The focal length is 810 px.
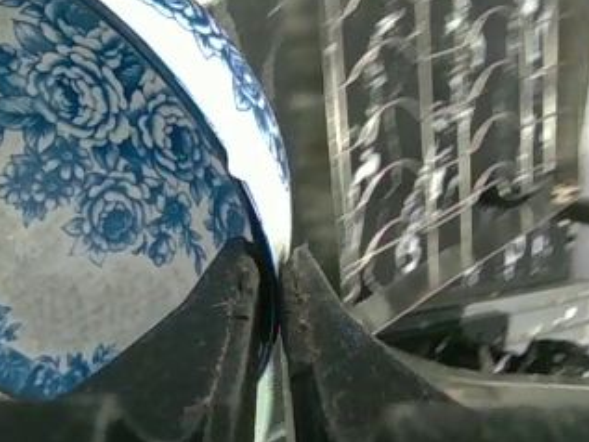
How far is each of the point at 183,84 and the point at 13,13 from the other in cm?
5.3

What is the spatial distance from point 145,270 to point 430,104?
446 millimetres

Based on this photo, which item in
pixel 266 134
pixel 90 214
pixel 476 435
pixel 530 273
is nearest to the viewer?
pixel 476 435

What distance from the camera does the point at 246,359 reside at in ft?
0.318

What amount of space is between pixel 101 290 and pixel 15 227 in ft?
0.079

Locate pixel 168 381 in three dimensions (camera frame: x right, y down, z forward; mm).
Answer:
(-13, 16, 84)

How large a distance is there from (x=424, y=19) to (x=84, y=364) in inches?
17.60

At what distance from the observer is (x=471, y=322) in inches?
27.38

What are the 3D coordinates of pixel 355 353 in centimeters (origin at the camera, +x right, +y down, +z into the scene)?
(0.7, 1.5, 9.3)

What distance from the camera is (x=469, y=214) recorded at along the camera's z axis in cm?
65.7

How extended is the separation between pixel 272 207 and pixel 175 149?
3.9 centimetres

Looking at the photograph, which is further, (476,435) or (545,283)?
(545,283)

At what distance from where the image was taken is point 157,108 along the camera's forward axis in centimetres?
16.1

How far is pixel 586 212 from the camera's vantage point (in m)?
0.639

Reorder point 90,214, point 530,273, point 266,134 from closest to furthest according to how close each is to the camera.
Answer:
point 266,134
point 90,214
point 530,273

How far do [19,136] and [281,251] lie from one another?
0.073 m

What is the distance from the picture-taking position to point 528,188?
0.641 meters

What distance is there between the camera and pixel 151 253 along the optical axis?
7.14 inches

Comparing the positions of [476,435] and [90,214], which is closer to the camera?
[476,435]

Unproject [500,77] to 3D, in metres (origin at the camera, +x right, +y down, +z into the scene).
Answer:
(0.170, -0.119, 0.659)

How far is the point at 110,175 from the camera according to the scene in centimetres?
17.4

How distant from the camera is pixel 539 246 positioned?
2.553 feet
